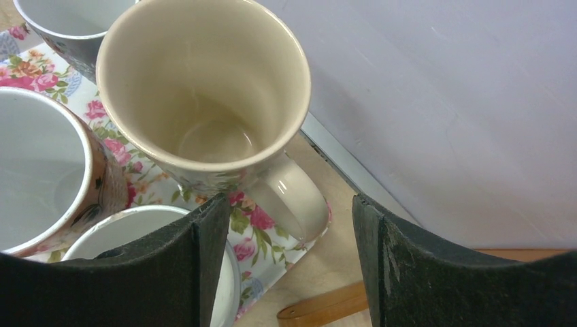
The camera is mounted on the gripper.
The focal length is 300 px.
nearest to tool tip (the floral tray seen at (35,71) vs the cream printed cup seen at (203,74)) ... cream printed cup
